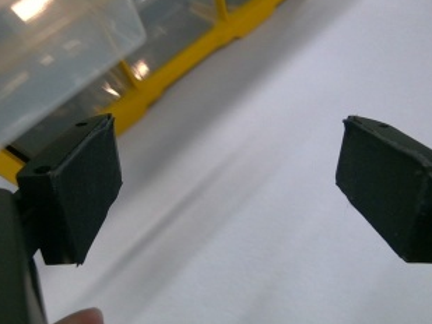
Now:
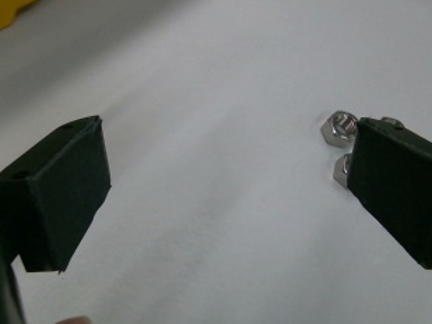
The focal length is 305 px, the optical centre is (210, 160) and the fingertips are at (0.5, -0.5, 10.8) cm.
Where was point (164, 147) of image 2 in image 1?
[260, 196]
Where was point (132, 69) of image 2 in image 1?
[230, 135]
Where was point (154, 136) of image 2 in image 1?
[251, 187]
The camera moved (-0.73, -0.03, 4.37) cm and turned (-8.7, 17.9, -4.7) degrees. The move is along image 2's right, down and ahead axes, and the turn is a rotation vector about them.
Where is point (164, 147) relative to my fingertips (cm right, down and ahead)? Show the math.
Match in image 1: (260, 196)
Lens distortion: small
With the camera's turn undone = (260, 196) rotated by (8.7, -17.9, 4.7) degrees = (163, 149)
Parallax in y = 149 - 147 = 2 px, too small to triangulate
Depth by eye ≈ 18.7 cm
Right of the camera = (x - centre x) × depth / focal length = (164 - 210) × 18.7 / 305 = -2.8 cm
Down from the camera = (y - centre y) × depth / focal length = (147 - 160) × 18.7 / 305 = -0.8 cm
Offset = (right, down, depth) - fingertips = (-2.8, -0.8, 18.7) - (0.5, -0.5, 10.8) = (-3.3, -0.3, 7.9) cm
Between the fingers? no
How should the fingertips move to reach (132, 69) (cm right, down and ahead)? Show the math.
Match in image 1: (230, 135)
Lens distortion: small, but the parallax is too slight for a reliable depth
Depth by eye ≈ 21.0 cm
Right of the camera ≈ -5.5 cm
Down from the camera ≈ -6.4 cm
Offset = (right, down, depth) - fingertips = (-5.5, -6.4, 21.0) - (0.5, -0.5, 10.8) = (-6.0, -5.9, 10.2) cm
Between the fingers? no
